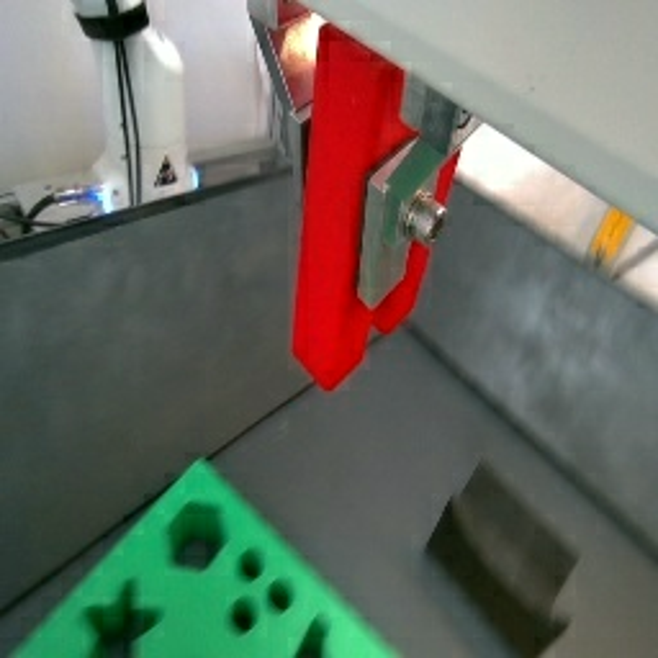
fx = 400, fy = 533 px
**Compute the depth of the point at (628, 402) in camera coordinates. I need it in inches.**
Roughly 20 inches.

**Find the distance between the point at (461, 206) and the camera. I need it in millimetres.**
Roughly 663 millimetres.

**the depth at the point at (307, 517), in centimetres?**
Roughly 43 centimetres.

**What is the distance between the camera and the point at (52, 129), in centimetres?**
Roughly 76 centimetres.

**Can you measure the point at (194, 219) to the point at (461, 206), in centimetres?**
Roughly 43 centimetres.

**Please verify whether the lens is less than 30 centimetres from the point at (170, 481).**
No.

